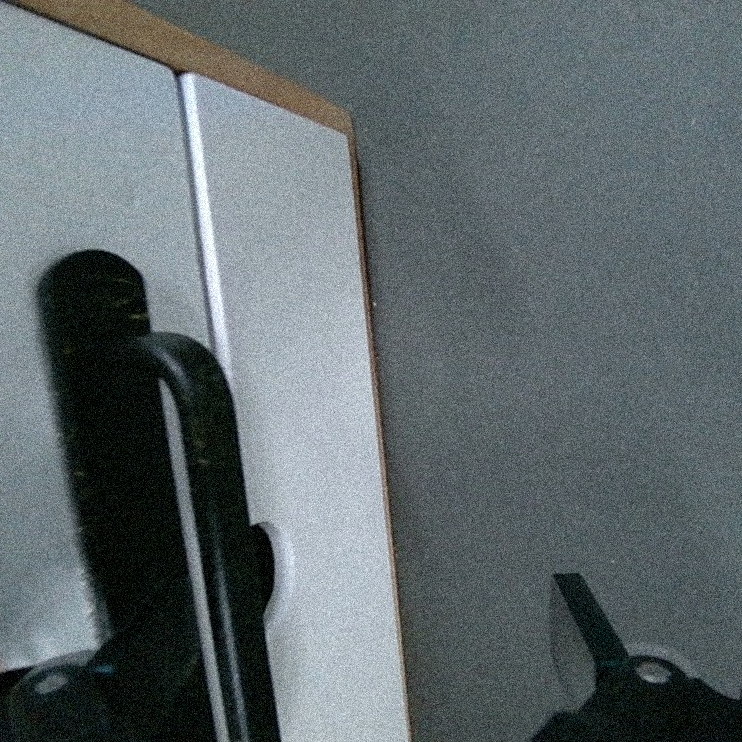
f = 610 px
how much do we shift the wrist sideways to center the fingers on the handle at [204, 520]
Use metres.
0.038 meters to the left

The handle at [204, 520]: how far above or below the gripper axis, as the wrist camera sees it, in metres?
0.033 meters up

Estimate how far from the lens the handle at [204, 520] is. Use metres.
around 0.140 meters

